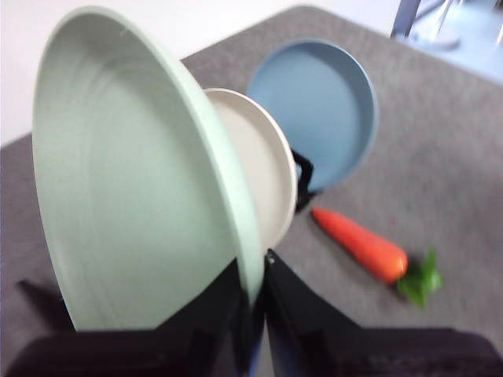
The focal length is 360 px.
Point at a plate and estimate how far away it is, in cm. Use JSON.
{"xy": [310, 84], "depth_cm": 48.0}
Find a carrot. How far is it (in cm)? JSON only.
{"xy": [378, 254], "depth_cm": 43.1}
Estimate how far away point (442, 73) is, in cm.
73.6
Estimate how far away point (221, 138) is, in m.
0.100
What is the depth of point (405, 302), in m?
0.429
